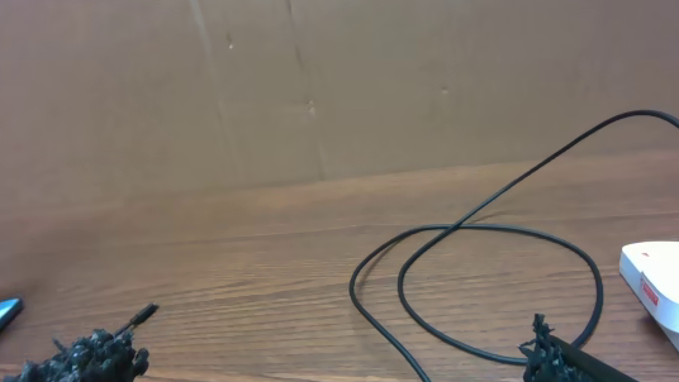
cardboard wall pixel: column 309, row 81
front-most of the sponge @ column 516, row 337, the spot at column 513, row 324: not visible
the spot at column 656, row 190 depth estimate: 45.9 cm
